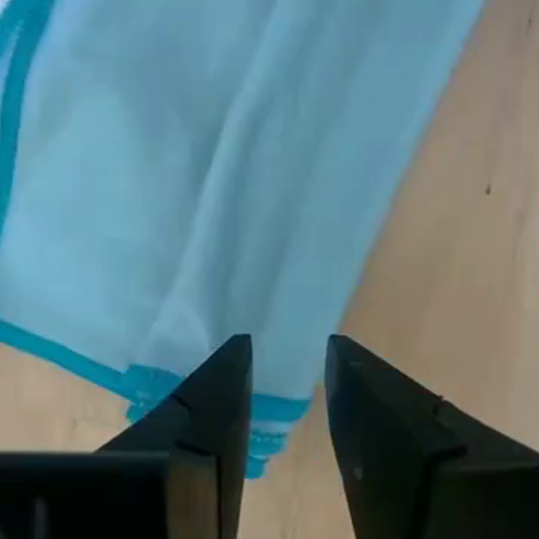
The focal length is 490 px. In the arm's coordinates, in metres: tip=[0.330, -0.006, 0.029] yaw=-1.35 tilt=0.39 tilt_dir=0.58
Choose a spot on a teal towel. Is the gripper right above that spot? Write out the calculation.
Teal towel: at (212, 163)
Where the gripper would land: (298, 337)
Error right in the picture ≈ -0.026 m
Error up in the picture ≈ 0.053 m
Picture right, in the arm's axes = (cos(yaw), sin(yaw)) = (cos(-1.35), sin(-1.35)) = (0.219, -0.976)
Picture up, in the arm's axes = (-sin(yaw), cos(yaw)) = (0.976, 0.219)
Move = error right × picture right + error up × picture up = -0.026 × (0.219, -0.976) + 0.053 × (0.976, 0.219) = (0.046, 0.037) m
Target = tip + move = (0.330, -0.006) + (0.046, 0.037) = (0.376, 0.031) m
Distance to move = √(0.046² + 0.037²) = 0.059 m
Lined up (within 0.02 m)? 0.059 ≥ 0.02, so no
